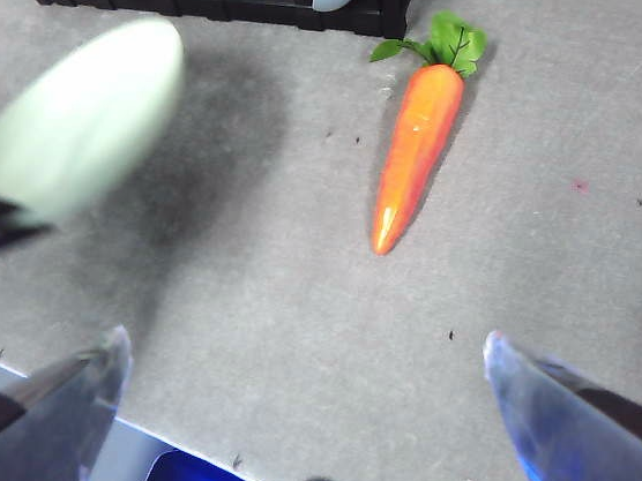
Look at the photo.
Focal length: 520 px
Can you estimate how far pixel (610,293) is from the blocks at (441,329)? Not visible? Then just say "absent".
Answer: absent
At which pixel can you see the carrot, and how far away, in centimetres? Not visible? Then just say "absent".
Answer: (416,157), 35.7 centimeters
